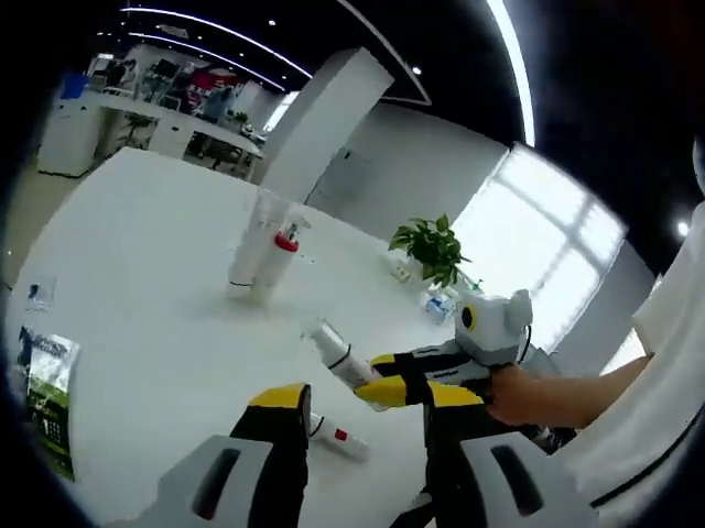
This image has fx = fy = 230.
Does point (513, 160) or point (369, 359) sit farther from the camera?
Answer:
Point (513, 160).
Between point (261, 149) and point (248, 143), which is at greater depth?
Answer:
Point (261, 149).
farther from camera: point (226, 139) than point (480, 340)?
Answer:
Yep.
If you stretched a string from point (480, 340) straight to point (369, 359), how long would it be? No need to be exact.
Answer:
1 foot.
Camera-to-point (237, 167) range? No need to be exact.
Answer:
9 feet.
